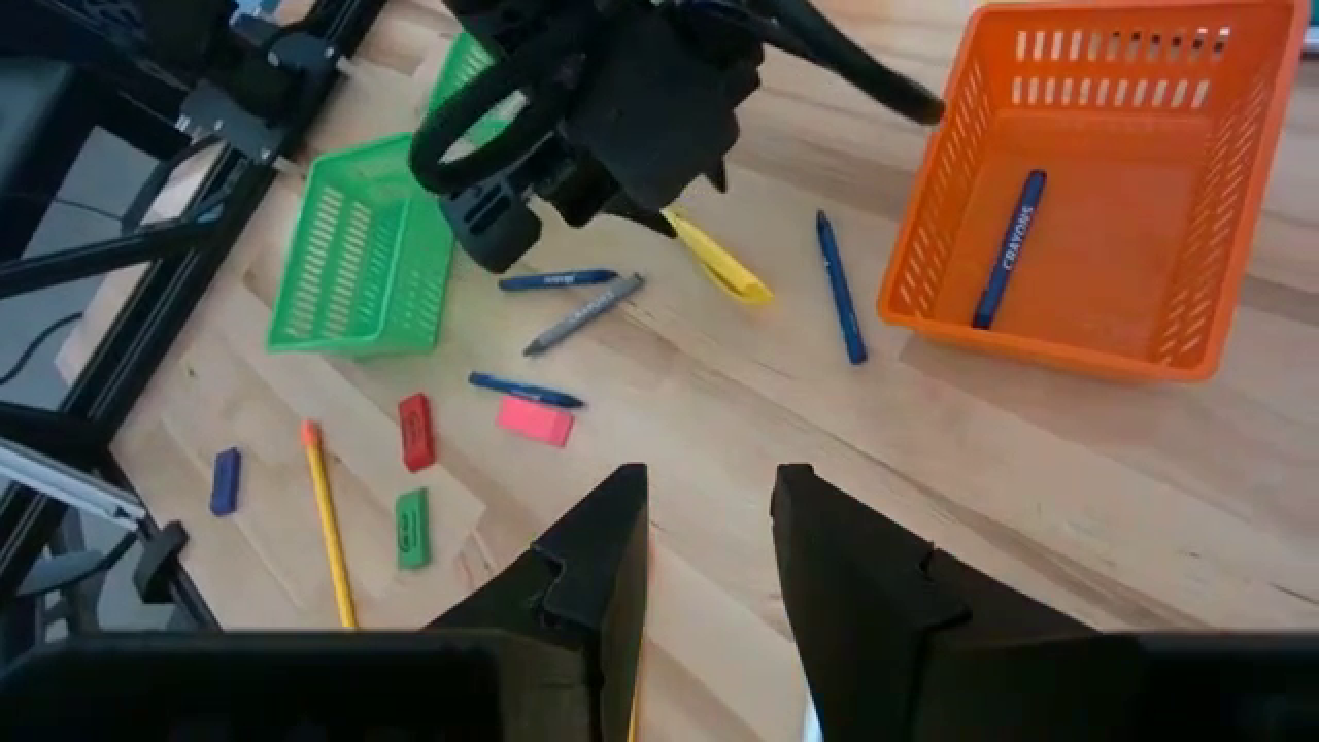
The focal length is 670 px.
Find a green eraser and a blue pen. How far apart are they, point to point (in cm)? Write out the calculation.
Green eraser: at (415, 524), depth ≈ 41.8 cm
Blue pen: at (1033, 192), depth ≈ 30.7 cm
Offset across the image ≈ 37.1 cm
Depth offset = 41.8 − 30.7 = 11.1 cm
Distance = √(offset across the image² + depth offset²) = √(37.1² + 11.1²) = 38.7 cm
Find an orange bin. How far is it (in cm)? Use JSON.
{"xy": [1124, 95], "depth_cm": 29.7}
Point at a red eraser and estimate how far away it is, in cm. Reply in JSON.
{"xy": [415, 409], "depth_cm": 44.5}
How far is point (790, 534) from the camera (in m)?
0.094
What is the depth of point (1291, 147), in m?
0.275
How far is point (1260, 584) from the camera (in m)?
0.240
